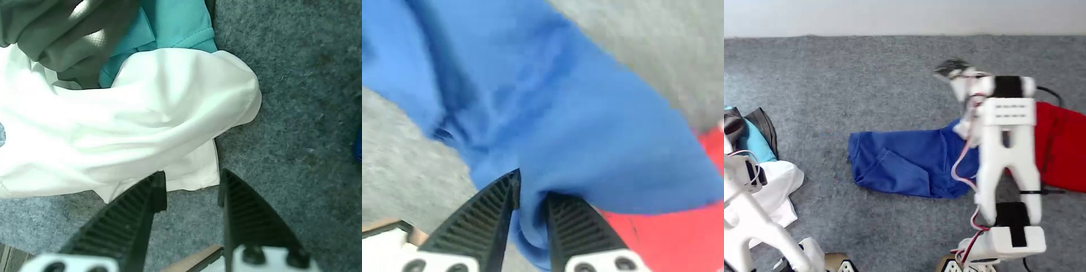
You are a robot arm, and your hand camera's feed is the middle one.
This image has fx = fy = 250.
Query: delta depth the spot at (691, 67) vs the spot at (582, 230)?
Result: In this image, the spot at (691, 67) is behind the spot at (582, 230) by roughly 5.1 inches.
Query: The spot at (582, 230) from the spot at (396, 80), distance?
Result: The segment joining the spot at (582, 230) and the spot at (396, 80) has a length of 7.1 inches.
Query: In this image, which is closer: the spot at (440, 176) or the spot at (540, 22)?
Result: Out of the spot at (440, 176) and the spot at (540, 22), closest to the camera is the spot at (540, 22).
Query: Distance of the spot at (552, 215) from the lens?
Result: The z-distance from the camera to the spot at (552, 215) is 3.9 inches.
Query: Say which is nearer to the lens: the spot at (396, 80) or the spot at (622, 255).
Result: Between the spot at (396, 80) and the spot at (622, 255), the one that comes first in depth is the spot at (622, 255).
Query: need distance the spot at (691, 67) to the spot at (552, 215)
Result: From the spot at (691, 67) to the spot at (552, 215) it is 7.6 inches.
